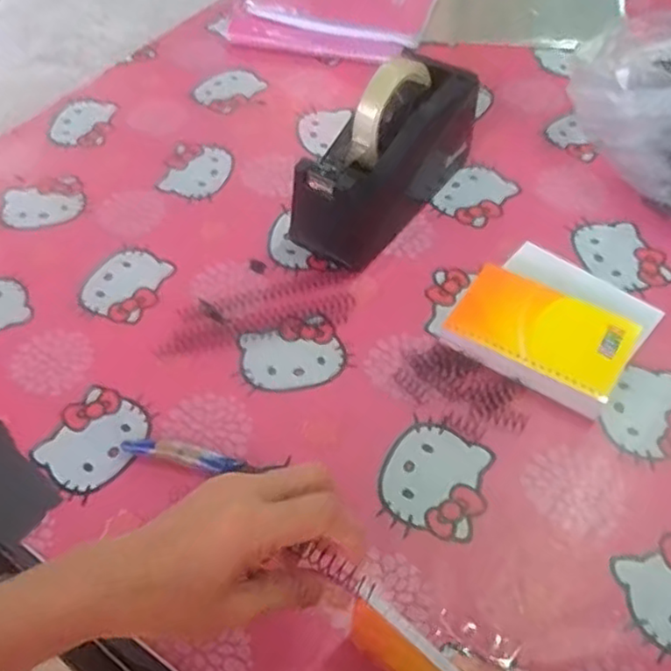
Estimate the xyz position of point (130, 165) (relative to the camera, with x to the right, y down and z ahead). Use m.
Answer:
(-0.220, -0.183, 0.711)

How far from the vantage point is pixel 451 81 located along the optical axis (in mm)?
615

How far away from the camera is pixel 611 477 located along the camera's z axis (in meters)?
0.468

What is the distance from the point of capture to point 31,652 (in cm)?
32.5

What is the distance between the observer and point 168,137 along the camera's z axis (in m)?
0.738

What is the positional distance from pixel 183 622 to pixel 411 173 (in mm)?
415

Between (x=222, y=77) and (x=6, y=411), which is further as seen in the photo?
(x=222, y=77)

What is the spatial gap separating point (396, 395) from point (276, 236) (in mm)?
206

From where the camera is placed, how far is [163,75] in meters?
0.823

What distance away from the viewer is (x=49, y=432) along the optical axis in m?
0.509

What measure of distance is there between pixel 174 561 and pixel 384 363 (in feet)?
0.842

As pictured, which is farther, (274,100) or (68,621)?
(274,100)

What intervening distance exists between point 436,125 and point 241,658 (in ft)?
1.474

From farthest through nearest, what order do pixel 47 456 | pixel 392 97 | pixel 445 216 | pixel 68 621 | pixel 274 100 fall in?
pixel 274 100
pixel 445 216
pixel 392 97
pixel 47 456
pixel 68 621

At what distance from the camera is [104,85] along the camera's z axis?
816 millimetres

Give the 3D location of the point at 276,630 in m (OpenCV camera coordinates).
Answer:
(-0.037, 0.184, 0.414)

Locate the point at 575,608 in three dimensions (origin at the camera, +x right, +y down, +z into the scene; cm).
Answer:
(15.1, 17.1, 41.5)

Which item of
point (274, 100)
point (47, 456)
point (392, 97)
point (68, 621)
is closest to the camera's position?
point (68, 621)

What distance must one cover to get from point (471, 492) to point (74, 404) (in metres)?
0.312

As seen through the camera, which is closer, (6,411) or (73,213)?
(6,411)

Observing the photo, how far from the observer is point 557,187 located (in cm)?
66.0

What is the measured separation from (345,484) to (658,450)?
0.750 feet

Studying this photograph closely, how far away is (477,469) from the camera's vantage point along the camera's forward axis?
474 millimetres
